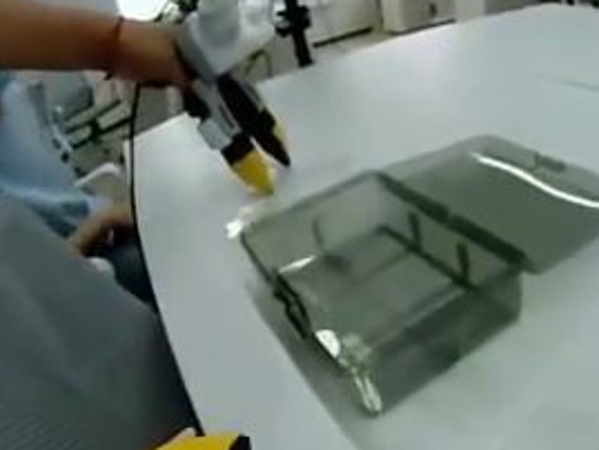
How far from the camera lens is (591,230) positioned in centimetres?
24.5

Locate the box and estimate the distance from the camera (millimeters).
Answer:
(381, 263), 332 millimeters

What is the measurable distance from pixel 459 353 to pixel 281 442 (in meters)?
0.108

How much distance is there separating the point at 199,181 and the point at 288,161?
12.5 centimetres

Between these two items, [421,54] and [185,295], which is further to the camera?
[421,54]

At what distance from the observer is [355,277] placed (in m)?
0.329

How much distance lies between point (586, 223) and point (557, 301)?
57 millimetres

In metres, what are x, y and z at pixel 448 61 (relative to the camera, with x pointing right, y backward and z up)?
(0.246, -0.757, 0.288)

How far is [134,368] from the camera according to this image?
301 millimetres

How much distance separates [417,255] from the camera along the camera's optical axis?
326 millimetres

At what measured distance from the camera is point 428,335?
216 mm

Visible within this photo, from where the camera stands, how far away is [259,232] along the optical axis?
0.334m

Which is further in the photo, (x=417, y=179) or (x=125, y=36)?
(x=125, y=36)

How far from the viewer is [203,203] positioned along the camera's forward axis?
51.3cm

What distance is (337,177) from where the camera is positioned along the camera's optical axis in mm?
475

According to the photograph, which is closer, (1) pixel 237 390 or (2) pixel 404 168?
(1) pixel 237 390

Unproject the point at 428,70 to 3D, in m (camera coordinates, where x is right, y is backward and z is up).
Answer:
(0.203, -0.731, 0.258)

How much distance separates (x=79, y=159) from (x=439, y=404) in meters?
4.168
